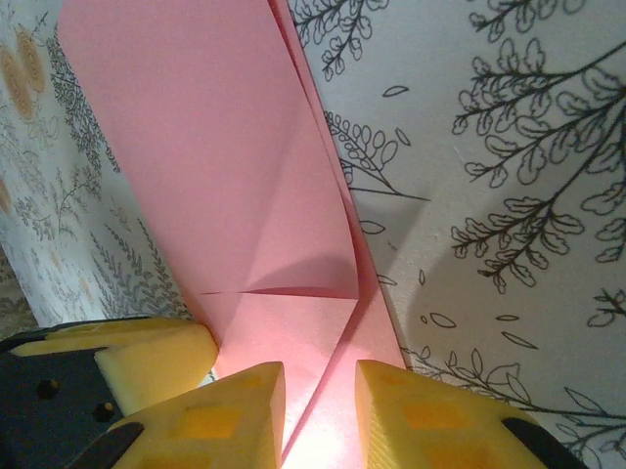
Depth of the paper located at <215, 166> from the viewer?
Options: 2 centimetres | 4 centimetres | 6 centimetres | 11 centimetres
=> 11 centimetres
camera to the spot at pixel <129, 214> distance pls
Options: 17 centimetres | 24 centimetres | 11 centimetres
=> 17 centimetres
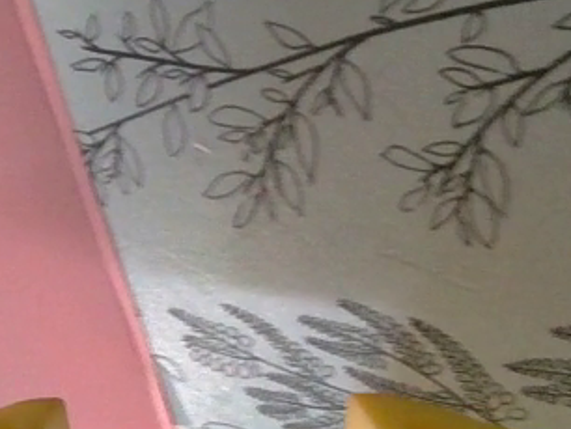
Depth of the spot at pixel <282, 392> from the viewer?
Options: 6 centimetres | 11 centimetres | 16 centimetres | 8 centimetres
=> 11 centimetres
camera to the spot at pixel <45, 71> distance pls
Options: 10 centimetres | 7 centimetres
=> 10 centimetres
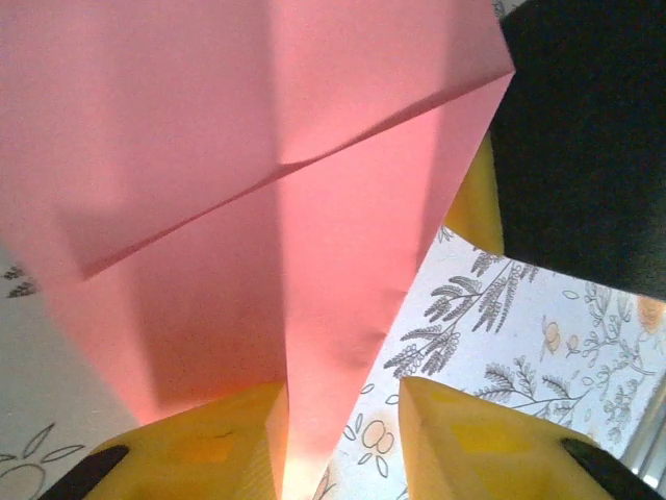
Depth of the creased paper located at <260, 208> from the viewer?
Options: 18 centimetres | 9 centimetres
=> 9 centimetres
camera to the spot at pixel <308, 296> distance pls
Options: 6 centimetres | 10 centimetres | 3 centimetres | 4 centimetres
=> 10 centimetres
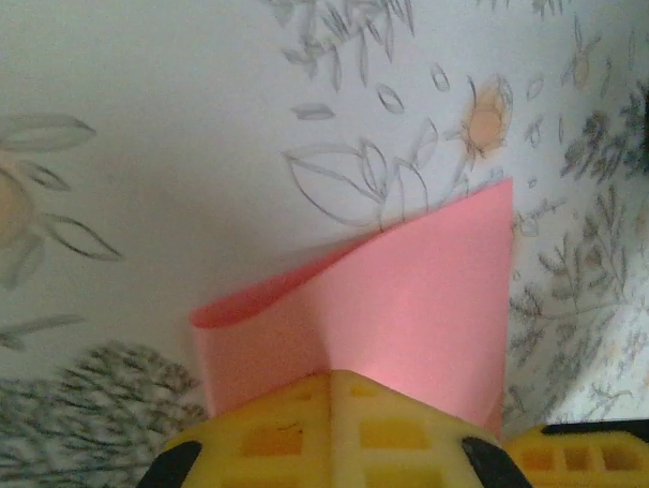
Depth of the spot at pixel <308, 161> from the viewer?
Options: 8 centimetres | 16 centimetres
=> 8 centimetres
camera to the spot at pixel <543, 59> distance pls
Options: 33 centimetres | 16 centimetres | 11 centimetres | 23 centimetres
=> 11 centimetres
